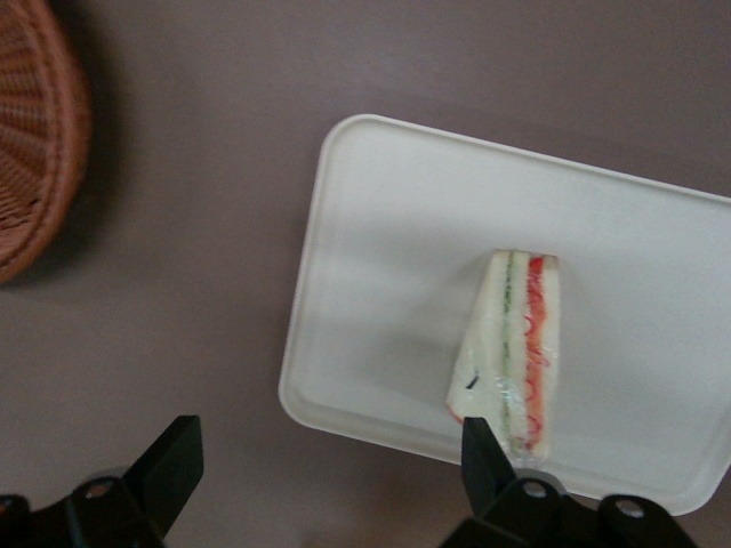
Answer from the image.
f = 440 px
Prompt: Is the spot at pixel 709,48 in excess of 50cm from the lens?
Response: No.

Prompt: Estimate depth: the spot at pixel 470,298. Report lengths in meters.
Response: I'd estimate 0.349m.

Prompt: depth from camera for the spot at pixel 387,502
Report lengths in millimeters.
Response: About 417mm.

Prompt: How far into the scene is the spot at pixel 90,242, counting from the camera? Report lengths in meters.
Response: Roughly 0.370m.

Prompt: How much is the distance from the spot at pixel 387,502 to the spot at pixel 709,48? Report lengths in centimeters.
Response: Approximately 43.3cm.

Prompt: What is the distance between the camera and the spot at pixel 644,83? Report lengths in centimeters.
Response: Somewhere near 29.4cm.

